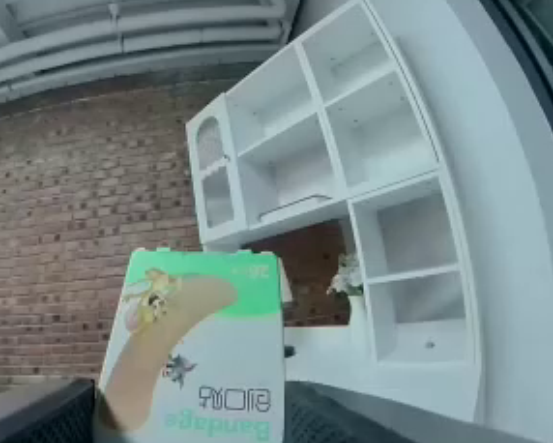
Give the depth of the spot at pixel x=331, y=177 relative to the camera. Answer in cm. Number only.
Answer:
122.9
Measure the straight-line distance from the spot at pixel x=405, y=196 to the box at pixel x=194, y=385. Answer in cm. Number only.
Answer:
97.8
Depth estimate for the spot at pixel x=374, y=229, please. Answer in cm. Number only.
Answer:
103.8
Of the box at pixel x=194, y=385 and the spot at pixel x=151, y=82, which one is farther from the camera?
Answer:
spot at pixel x=151, y=82
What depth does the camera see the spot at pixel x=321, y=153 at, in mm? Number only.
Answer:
1260
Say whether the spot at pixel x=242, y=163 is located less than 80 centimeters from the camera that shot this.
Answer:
No.
